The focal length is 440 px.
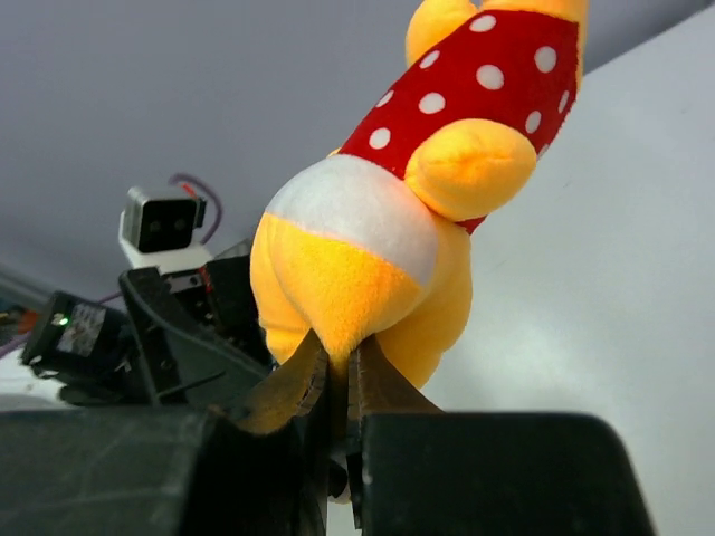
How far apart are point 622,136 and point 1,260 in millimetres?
859

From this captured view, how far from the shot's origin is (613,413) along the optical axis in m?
0.407

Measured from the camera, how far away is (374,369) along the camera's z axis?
97 millimetres

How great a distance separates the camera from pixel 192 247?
0.341m

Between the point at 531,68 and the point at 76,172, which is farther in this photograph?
the point at 76,172

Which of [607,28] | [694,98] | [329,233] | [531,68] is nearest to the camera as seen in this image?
[329,233]

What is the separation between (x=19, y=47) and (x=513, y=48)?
0.510 m

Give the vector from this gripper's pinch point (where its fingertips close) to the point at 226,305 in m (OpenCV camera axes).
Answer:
(-0.091, 0.005, 0.168)

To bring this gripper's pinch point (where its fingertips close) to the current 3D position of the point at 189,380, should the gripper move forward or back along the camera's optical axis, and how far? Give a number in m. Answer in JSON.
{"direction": "forward", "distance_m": 0.104}

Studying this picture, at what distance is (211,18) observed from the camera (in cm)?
46.2

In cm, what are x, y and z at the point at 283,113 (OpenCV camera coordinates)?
(-9.8, -20.3, 56.6)

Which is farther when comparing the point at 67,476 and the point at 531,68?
the point at 531,68

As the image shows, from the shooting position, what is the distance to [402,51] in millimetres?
543

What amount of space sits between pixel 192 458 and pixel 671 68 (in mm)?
727

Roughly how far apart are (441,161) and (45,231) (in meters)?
0.673

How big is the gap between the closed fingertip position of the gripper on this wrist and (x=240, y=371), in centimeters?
10.8

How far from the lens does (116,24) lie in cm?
44.4

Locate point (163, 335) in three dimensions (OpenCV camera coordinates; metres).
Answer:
(-0.116, 0.038, 0.259)

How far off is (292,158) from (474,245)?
0.914 feet

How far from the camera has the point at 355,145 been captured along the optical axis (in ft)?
0.494

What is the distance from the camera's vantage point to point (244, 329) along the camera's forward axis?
325 mm

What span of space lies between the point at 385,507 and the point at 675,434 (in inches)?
18.25

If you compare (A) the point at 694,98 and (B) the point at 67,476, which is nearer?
(B) the point at 67,476

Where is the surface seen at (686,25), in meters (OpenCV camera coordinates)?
(0.438, -0.330, 0.586)

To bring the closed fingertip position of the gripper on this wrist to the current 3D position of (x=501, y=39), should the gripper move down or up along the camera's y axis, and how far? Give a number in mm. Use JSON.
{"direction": "up", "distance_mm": 98}

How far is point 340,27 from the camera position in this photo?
1.647 feet

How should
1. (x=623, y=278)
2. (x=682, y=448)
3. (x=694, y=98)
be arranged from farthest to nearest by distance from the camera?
(x=694, y=98) > (x=623, y=278) > (x=682, y=448)
